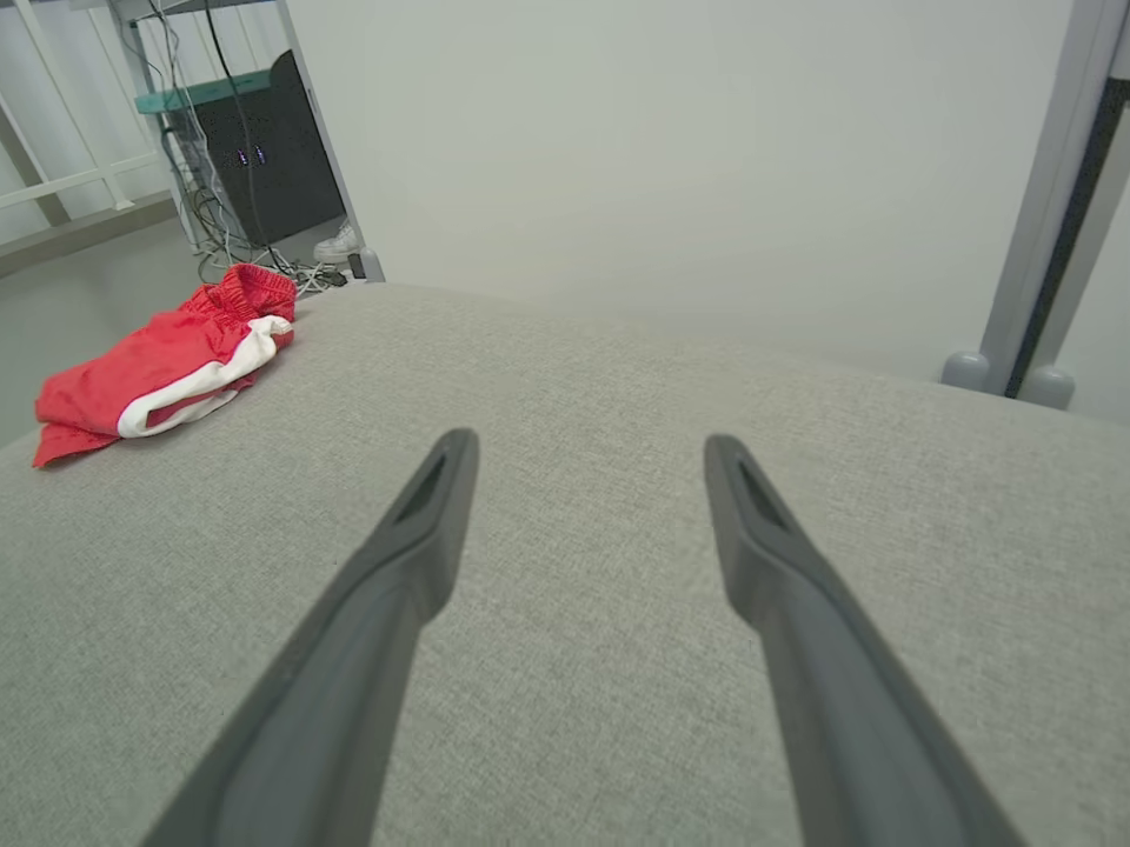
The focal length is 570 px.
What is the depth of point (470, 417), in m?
0.340
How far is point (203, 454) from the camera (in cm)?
34.4
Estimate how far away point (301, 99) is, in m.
1.563
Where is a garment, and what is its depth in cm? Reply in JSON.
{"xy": [173, 372], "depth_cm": 38.1}
